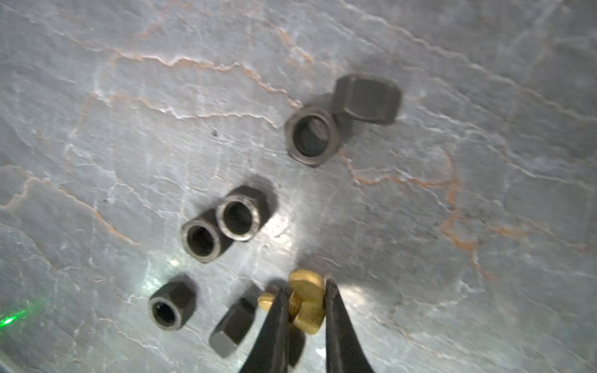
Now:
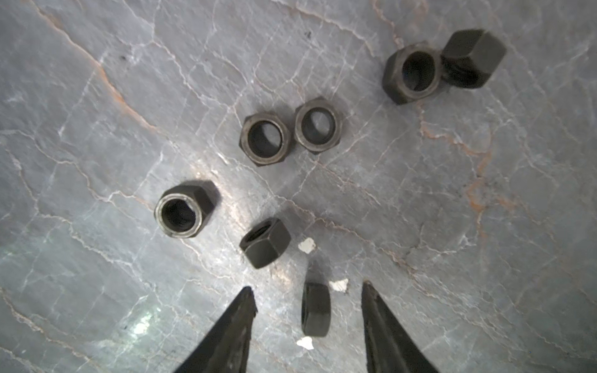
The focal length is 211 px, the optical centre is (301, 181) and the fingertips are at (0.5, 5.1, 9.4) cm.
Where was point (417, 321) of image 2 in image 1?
out of view
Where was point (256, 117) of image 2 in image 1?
[188, 224]
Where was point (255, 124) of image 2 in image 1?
[190, 230]
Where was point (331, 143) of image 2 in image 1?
[253, 229]
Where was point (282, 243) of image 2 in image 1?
[239, 329]
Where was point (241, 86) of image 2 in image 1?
[181, 194]
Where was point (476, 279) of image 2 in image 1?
[503, 332]
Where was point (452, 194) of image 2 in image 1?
[424, 237]
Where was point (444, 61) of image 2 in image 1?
[335, 115]
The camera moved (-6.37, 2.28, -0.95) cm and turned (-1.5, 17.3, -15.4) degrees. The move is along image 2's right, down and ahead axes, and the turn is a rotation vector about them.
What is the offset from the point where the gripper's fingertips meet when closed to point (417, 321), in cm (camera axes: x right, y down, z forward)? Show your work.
Match in image 1: out of view, so can't triangulate
Depth: about 12.7 cm
Right of the camera: about 7.0 cm
Down from the camera: about 7.9 cm
Offset = (right, down, depth) - fingertips = (7.0, 7.9, 12.7) - (0.5, 5.1, 9.4) = (6.5, 2.8, 3.3) cm
Between the fingers? no
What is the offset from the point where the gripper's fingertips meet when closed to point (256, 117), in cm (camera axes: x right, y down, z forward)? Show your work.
Match in image 1: (188, 224)
Lens distortion: small
Without the rotation = (188, 224) rotated by (1.5, -17.3, 15.4) degrees = (78, 179)
Disparity in x = 78 - 256 = -178 px
Pixels from centre = 78 - 301 = -223 px
Depth = (focal length * move right - pixels from centre * move ahead) / disparity = (211 * (-6.37) - (-223) * (-0.95)) / (-178) = (-1344.07 - 211.85) / (-178) = -1555.92 / (-178) = 8.7 cm
Right of the camera = (x - centre x) * depth / focal length = (256 - 301) * 8.7 / 211 = -1.9 cm
Down from the camera = (y - centre y) * depth / focal length = (117 - 181) * 8.7 / 211 = -2.6 cm
Offset = (right, down, depth) - fingertips = (-1.9, -2.6, 8.7) - (0.5, 5.1, 9.4) = (-2.4, -7.7, -0.7) cm
Between the fingers? no
